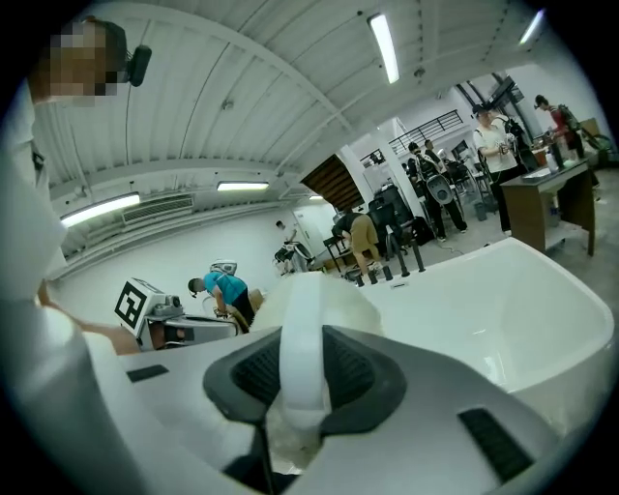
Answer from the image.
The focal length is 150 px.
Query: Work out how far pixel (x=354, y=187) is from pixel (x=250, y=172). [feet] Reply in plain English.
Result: Close to 10 feet.
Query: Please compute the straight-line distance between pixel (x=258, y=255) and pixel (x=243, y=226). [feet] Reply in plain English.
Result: The distance is about 3 feet.
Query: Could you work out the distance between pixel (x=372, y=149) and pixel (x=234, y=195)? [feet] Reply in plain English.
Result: I'd say 20 feet.
